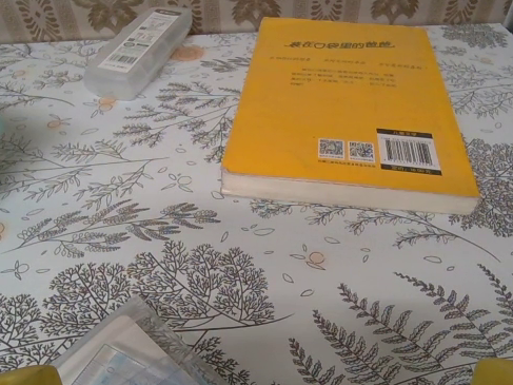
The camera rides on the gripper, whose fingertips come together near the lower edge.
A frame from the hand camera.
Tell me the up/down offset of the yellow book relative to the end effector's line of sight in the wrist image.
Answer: 3.1 centimetres up
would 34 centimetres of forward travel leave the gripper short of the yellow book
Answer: no
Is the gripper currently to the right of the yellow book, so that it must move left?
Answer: no
